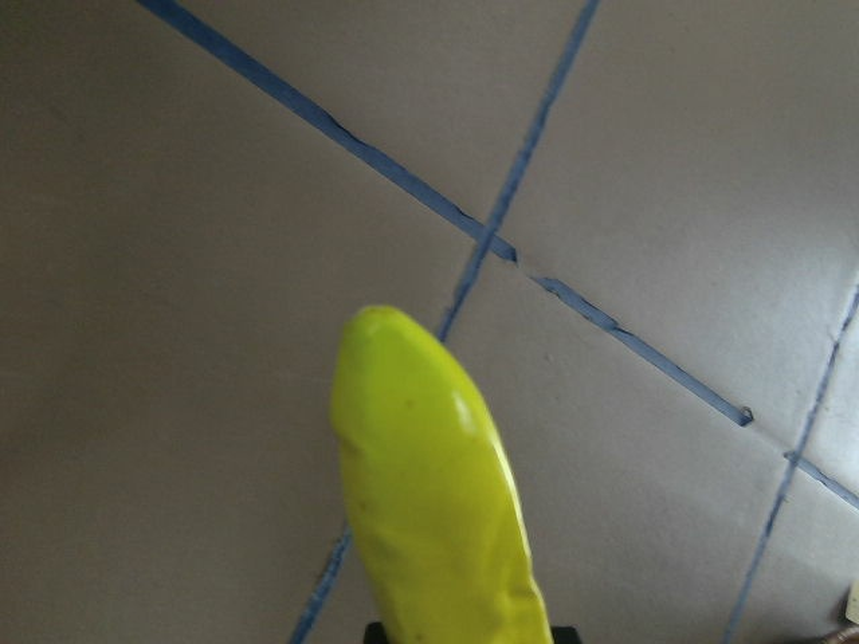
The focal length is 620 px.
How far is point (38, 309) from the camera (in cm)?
25.6
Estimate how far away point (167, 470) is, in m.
0.28
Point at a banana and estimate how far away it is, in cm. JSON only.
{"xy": [434, 513], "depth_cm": 14.6}
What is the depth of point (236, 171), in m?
0.28
